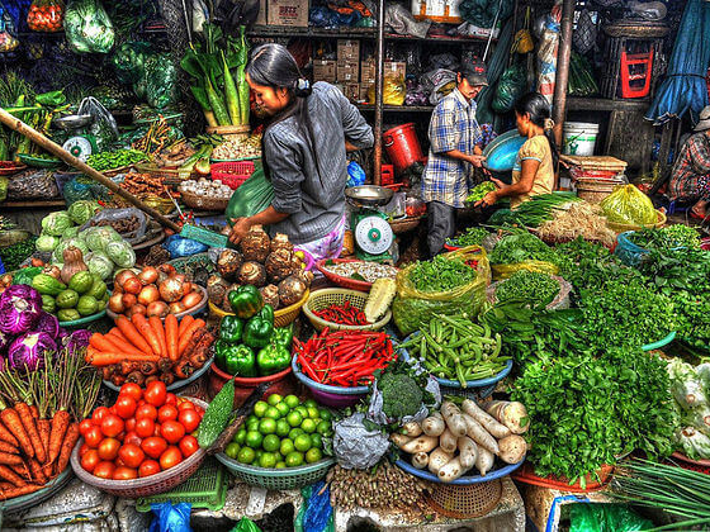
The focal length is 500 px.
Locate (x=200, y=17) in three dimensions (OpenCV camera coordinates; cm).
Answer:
(-184, -298, 608)

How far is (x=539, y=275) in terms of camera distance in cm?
317

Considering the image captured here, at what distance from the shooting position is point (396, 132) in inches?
265

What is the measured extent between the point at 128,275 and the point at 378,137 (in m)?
4.04

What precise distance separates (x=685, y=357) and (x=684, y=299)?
1.28 ft

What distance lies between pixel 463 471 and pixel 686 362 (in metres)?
1.73

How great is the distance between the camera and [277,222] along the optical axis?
139 inches

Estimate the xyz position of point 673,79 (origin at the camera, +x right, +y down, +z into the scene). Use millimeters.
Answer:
(4221, -2475, 6524)

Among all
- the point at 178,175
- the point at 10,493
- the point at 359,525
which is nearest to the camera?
the point at 10,493

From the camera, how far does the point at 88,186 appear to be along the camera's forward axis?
5528 mm

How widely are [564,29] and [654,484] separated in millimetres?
5367

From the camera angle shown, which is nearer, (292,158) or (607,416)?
(607,416)

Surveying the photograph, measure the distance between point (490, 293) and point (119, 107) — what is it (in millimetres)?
5518

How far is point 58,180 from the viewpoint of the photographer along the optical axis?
18.8 feet

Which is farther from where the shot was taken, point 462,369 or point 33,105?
point 33,105

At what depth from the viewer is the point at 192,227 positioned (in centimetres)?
380

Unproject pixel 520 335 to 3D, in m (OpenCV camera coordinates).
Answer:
(0.92, 0.39, 2.78)

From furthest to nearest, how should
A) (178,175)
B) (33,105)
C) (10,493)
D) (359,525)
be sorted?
(33,105) → (178,175) → (359,525) → (10,493)

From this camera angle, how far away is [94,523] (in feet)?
7.68

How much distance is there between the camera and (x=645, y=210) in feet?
15.2

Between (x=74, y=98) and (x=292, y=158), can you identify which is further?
(x=74, y=98)

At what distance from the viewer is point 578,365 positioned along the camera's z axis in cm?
239

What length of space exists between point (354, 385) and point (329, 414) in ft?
0.63
